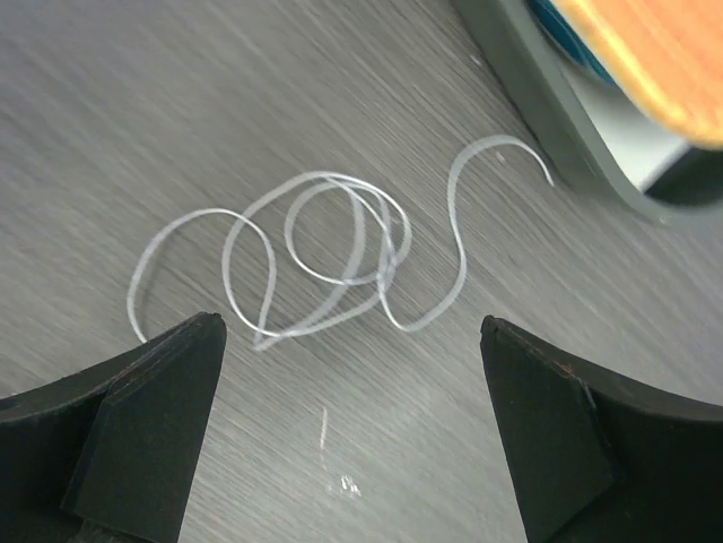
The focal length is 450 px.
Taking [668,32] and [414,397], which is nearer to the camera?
[668,32]

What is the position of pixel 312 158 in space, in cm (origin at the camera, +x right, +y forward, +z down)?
(-2.7, 23.8, -6.2)

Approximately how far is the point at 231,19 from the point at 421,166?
12.5cm

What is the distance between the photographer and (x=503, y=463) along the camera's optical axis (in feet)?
0.899

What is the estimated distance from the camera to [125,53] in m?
0.218

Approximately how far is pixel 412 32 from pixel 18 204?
0.222 meters

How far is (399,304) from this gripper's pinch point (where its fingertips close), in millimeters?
107

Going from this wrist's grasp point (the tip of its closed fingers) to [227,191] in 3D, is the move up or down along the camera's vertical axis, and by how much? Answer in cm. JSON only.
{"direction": "up", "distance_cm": 6.1}

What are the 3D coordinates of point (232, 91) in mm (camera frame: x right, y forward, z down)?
(-68, 228, -95)

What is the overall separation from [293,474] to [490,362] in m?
0.162

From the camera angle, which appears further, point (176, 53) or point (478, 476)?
point (478, 476)

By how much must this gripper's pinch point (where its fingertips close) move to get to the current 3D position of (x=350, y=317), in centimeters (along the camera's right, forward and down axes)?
(-0.3, 10.0, 0.6)

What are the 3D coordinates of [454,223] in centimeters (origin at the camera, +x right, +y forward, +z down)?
(5.3, 25.5, -2.9)

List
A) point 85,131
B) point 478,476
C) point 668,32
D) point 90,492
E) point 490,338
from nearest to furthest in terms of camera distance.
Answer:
1. point 90,492
2. point 490,338
3. point 668,32
4. point 85,131
5. point 478,476

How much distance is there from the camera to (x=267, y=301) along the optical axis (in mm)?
241

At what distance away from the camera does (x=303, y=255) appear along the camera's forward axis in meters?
0.242

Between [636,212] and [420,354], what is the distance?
0.434 feet

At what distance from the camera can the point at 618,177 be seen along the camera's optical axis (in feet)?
0.660

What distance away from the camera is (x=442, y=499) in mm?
269

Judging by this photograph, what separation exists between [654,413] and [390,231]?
189mm

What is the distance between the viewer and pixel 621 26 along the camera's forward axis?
182mm

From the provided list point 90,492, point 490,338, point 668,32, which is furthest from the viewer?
point 668,32

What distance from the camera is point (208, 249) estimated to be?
0.233m

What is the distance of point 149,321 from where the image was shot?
0.758ft

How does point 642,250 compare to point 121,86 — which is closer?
point 121,86

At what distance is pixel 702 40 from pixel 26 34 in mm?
312

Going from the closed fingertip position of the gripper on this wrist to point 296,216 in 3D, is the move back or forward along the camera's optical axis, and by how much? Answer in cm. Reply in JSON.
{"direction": "forward", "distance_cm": 9.0}
